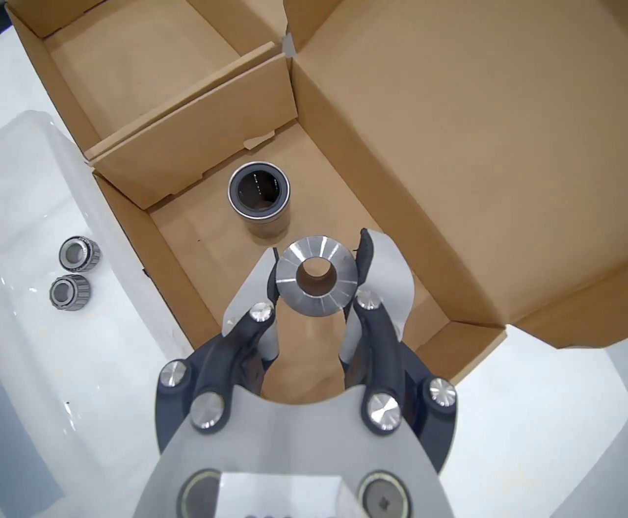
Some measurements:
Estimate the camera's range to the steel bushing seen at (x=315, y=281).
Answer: About 122mm
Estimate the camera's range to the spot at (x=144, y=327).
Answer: About 237mm
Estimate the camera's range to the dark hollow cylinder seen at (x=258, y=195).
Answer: About 219mm
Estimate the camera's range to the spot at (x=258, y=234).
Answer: About 237mm
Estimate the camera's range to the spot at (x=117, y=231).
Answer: About 173mm
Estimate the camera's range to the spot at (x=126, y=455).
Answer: About 216mm
